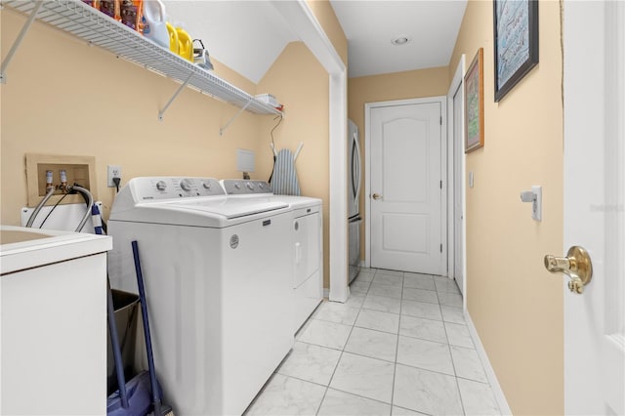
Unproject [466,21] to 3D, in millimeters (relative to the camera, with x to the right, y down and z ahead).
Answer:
(1218, -1474, 2330)

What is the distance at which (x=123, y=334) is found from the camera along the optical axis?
4.56 ft

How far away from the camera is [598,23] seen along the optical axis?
0.44 m

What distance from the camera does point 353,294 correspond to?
2930mm

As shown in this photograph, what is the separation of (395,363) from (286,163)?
1.85 metres

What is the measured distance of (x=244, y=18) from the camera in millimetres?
2252

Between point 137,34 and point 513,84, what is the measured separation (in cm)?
162

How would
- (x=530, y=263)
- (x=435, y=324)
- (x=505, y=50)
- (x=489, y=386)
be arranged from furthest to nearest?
(x=435, y=324)
(x=489, y=386)
(x=505, y=50)
(x=530, y=263)

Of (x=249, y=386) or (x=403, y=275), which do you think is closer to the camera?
(x=249, y=386)

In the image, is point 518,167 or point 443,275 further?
point 443,275

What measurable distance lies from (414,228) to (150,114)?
304 cm

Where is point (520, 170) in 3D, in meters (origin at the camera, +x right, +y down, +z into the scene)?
(0.84, -0.15, 1.19)

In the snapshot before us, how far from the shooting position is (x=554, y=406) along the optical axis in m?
0.92

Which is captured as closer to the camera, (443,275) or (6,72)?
(6,72)

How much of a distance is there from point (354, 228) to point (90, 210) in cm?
243

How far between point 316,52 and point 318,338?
209 cm

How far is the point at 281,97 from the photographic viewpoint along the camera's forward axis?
288cm

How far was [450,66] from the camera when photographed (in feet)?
10.8

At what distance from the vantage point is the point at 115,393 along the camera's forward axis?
1230 mm

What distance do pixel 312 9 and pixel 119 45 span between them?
1.13 metres

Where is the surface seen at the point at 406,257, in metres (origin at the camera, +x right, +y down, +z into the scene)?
(1.18, 0.62, 3.69)

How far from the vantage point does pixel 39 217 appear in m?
1.25

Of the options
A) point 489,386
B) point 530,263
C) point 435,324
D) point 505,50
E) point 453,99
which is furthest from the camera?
point 453,99
